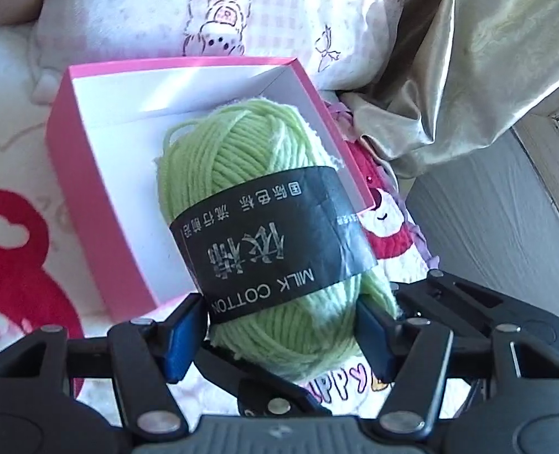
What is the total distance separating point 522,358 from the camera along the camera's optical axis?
0.080m

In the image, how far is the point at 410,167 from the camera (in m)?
0.754

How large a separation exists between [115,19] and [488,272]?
38.94 inches

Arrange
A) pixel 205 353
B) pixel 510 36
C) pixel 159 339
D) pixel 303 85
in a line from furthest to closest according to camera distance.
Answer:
pixel 510 36, pixel 303 85, pixel 205 353, pixel 159 339

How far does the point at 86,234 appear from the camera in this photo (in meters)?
0.327

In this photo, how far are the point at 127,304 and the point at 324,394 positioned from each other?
0.821 feet

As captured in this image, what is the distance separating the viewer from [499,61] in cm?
62.9

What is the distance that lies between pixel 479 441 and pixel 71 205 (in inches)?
14.35

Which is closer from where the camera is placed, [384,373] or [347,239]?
[384,373]

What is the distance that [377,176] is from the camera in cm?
65.6

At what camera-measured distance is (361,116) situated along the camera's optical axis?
25.34 inches

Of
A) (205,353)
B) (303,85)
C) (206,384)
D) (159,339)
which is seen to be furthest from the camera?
(303,85)

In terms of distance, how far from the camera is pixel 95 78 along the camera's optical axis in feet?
1.006

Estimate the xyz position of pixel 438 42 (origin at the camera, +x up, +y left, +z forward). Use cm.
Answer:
(31.1, -27.1, 61.5)

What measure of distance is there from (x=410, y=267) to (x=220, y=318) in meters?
0.532

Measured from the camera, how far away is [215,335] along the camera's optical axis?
0.439ft

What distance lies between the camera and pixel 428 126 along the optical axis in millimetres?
669

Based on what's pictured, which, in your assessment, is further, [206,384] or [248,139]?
[206,384]

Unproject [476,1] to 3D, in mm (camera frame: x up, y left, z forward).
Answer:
(384, -343, 578)

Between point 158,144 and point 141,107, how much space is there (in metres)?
0.046

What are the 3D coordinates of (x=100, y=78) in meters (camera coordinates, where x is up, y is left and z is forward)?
(0.125, 0.152, 0.312)

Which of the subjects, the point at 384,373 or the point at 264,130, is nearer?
the point at 384,373

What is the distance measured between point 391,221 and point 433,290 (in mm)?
463
